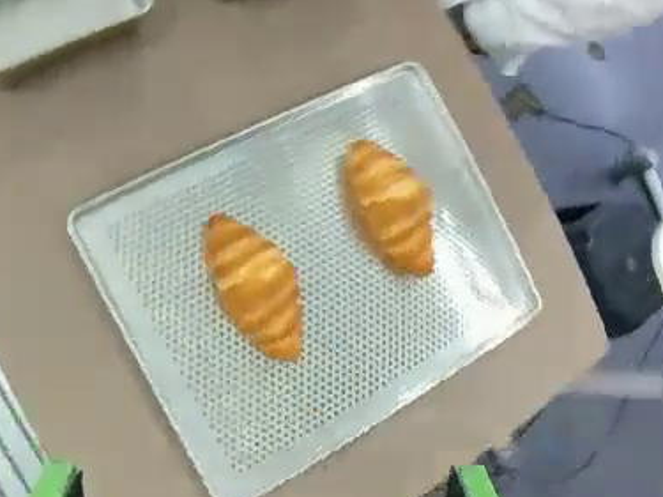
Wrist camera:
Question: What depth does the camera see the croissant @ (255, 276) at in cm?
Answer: about 54.6 cm

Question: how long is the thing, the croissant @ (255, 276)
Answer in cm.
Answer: about 13.2 cm

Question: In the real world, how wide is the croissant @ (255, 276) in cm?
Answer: about 7.1 cm

